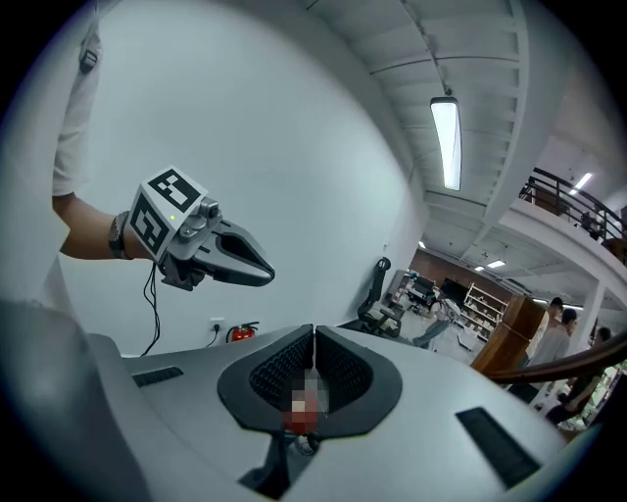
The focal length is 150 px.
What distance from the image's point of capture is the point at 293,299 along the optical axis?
112.9cm

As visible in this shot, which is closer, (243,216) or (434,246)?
(243,216)

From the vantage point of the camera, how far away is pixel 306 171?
792mm

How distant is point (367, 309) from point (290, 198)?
1495mm

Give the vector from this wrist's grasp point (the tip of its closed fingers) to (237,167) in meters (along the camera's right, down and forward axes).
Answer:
(-0.351, -0.441, 0.465)

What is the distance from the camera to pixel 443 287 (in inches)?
198.03

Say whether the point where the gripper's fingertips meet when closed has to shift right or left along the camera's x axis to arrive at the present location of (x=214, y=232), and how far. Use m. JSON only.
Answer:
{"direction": "left", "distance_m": 0.136}

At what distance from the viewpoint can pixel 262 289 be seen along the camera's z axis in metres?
0.91

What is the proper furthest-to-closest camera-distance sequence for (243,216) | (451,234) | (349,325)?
(451,234) > (349,325) > (243,216)

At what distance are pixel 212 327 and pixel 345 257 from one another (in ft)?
3.84

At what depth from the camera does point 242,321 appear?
2.917ft

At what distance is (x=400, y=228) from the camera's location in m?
1.96

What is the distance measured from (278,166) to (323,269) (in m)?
0.83

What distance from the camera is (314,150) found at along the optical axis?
767mm

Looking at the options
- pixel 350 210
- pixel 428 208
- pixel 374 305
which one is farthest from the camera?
pixel 428 208

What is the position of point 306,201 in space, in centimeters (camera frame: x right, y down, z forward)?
(-6.3, -31.2, 87.2)

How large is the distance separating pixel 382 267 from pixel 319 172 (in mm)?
1406

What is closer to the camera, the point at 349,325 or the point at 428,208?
the point at 349,325

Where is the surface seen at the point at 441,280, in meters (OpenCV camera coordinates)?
(5.265, 1.188, 5.126)

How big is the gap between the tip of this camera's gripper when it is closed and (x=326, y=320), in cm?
165.0

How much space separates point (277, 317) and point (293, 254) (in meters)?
0.53

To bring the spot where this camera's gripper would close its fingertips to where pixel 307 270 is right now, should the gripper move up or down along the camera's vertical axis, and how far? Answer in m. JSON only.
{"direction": "down", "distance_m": 0.077}

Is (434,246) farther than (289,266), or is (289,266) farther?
(434,246)

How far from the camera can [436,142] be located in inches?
44.29

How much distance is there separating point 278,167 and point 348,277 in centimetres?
121.0

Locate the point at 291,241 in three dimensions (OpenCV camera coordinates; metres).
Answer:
(-0.157, -0.069, 0.918)

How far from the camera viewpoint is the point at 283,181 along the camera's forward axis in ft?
2.42
